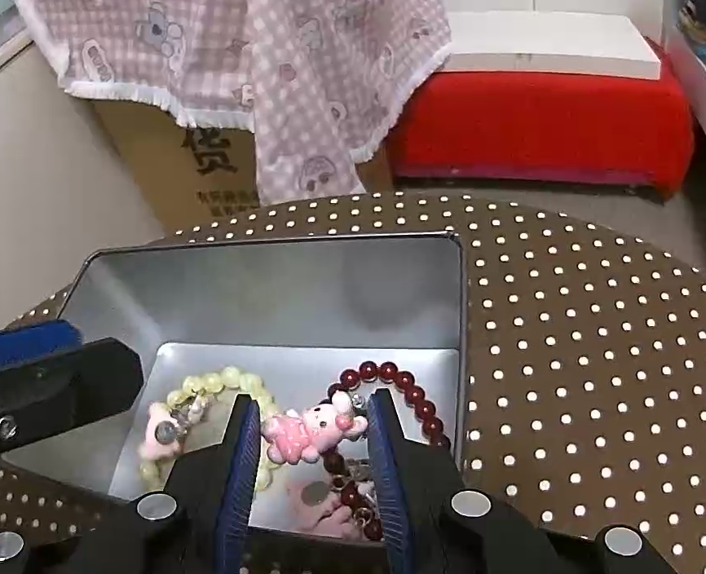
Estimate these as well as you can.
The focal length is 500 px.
From the camera, how far is pixel (x=135, y=278) (centimetres)? Answer: 19.0 cm
Does pixel (x=52, y=334) lie beyond 30 cm of the camera? Reply YES or NO. Answer: NO
How much distance separates the camera from pixel (x=476, y=90) (centimetres)? Answer: 104.8 cm
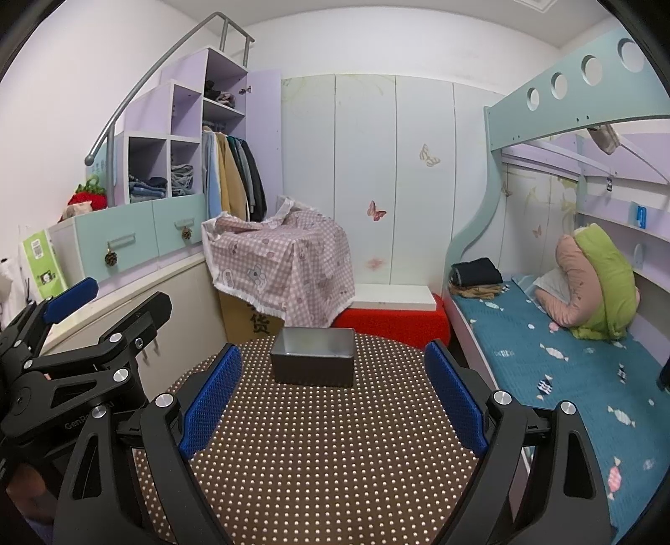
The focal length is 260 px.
From the camera, how far is pixel (x=483, y=436) (centimetres)? Answer: 6.3 cm
Does pixel (x=526, y=302) lie beyond 96 cm of the camera? Reply YES or NO. Answer: YES
How much distance separates the camera from pixel (x=336, y=351) (centimetres)? Answer: 51.4 cm
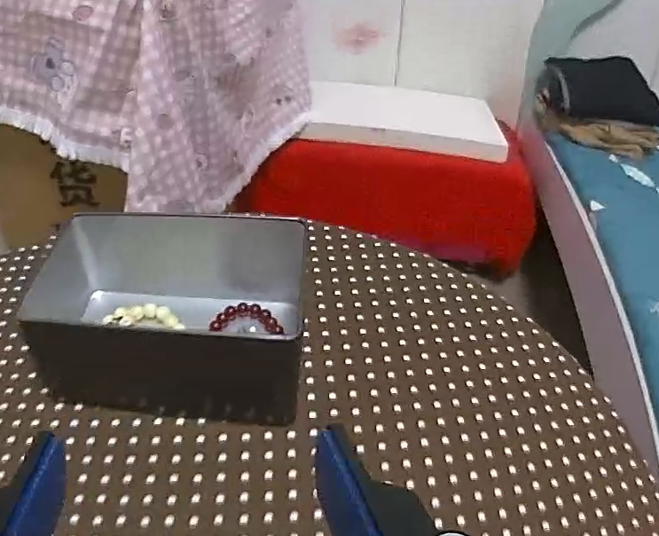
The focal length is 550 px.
From the camera, how far is pixel (x=490, y=425) (centimetres)? Answer: 29.6 cm
Does pixel (x=140, y=496) lie beyond 30 cm of the camera? Reply YES or NO. Answer: NO
How much distance separates the camera from pixel (x=565, y=415) (centimetres)? Answer: 30.4 cm
